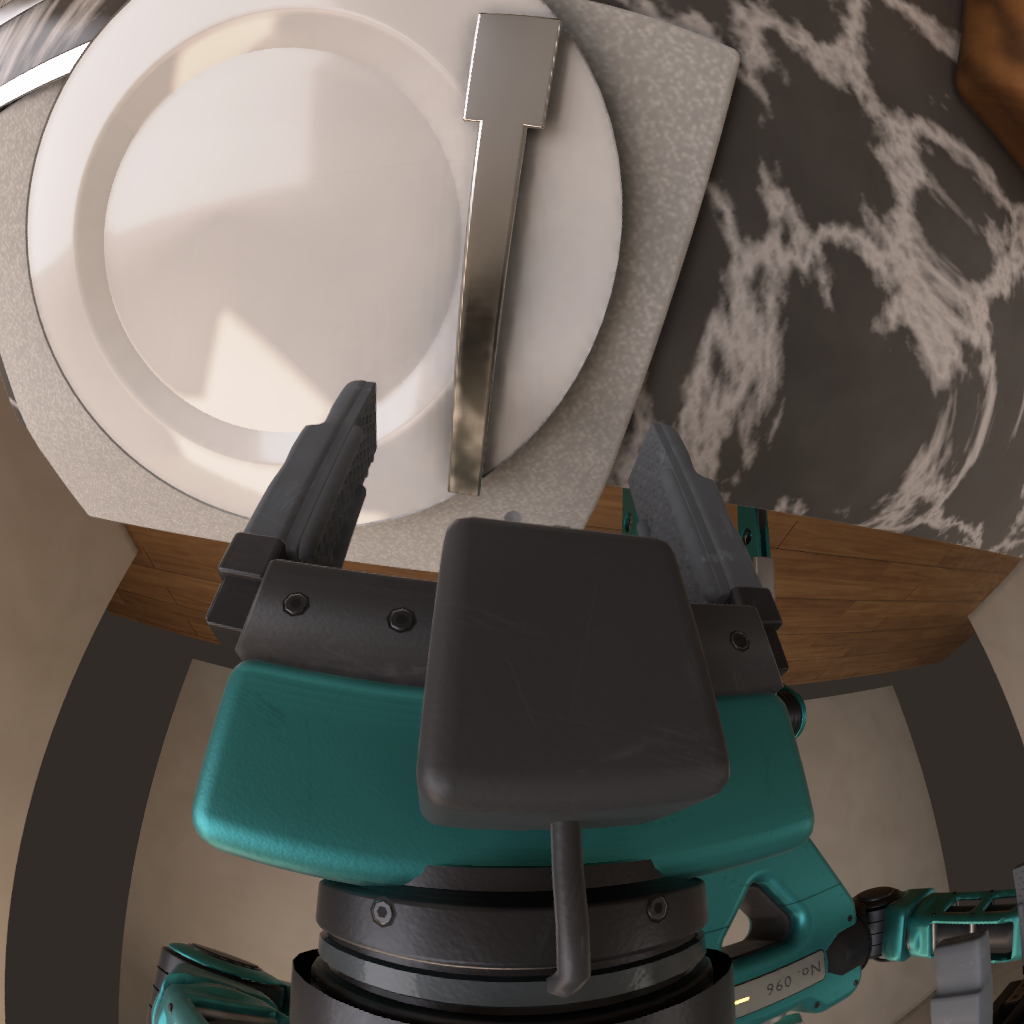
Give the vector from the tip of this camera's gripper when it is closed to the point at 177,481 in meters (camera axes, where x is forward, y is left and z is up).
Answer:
(0.046, 0.185, -0.011)

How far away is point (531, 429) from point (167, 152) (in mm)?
199

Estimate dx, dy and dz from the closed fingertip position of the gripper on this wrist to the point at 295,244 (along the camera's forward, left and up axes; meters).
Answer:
(-0.020, 0.082, 0.073)

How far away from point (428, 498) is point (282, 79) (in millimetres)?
193

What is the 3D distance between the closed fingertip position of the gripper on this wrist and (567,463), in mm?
66

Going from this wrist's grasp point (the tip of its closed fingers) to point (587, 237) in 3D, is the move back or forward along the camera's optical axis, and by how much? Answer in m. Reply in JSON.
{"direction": "back", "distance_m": 0.024}

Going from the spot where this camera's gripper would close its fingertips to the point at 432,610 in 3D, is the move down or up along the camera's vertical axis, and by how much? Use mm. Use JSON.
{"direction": "down", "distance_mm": 44}

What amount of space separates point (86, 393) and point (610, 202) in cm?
26.5

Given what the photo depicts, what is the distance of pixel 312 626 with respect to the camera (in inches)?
2.52

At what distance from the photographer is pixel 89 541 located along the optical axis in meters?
1.11

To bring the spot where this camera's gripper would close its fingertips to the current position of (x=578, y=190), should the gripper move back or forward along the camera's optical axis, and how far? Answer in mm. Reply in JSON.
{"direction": "back", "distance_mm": 36}

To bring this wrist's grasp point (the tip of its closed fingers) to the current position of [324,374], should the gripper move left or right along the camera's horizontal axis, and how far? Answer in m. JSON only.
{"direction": "left", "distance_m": 0.080}

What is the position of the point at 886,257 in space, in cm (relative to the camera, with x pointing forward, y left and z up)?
(13.7, -17.7, 12.0)

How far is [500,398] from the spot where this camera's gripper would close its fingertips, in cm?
2.8

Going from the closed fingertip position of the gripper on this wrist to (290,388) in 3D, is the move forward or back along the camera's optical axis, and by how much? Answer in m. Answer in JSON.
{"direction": "forward", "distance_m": 0.024}

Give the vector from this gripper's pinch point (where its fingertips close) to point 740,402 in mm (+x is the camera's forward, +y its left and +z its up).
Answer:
(44, -113, 27)

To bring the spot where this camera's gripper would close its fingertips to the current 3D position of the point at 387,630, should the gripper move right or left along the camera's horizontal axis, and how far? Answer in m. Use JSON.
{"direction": "left", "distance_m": 0.019}

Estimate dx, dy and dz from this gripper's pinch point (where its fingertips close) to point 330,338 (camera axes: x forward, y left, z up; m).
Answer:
(0.009, 0.074, 0.043)

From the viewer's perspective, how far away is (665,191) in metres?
0.13

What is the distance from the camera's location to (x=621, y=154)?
120 millimetres
